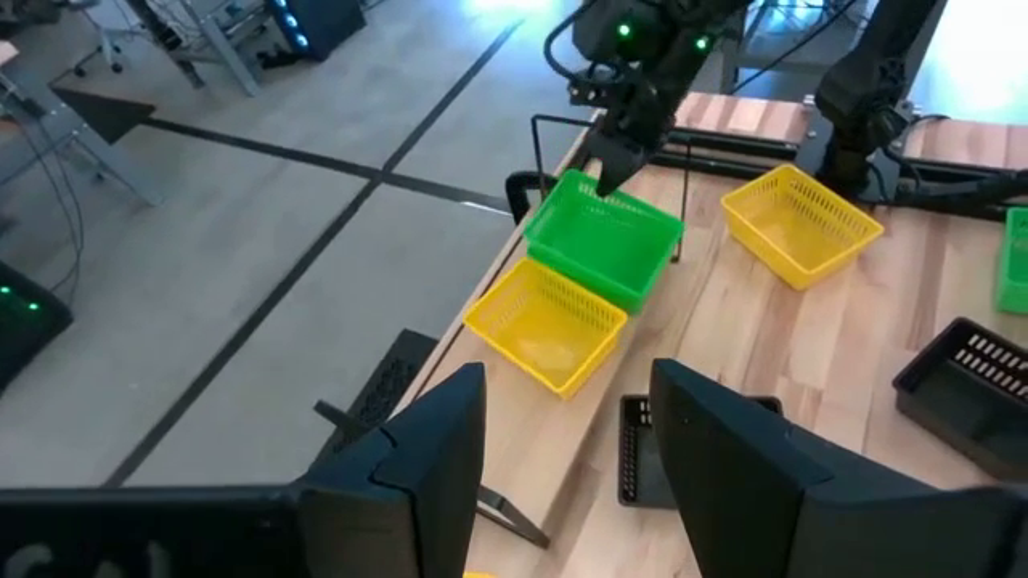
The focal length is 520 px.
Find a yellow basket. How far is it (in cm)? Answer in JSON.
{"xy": [794, 222], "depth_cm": 69.4}
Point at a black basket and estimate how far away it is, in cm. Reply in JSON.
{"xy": [961, 384], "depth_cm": 53.0}
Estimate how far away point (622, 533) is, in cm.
51.7
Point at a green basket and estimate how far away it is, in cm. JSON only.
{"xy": [601, 240], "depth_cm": 65.0}
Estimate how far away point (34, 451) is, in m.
1.862
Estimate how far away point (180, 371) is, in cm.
194.0
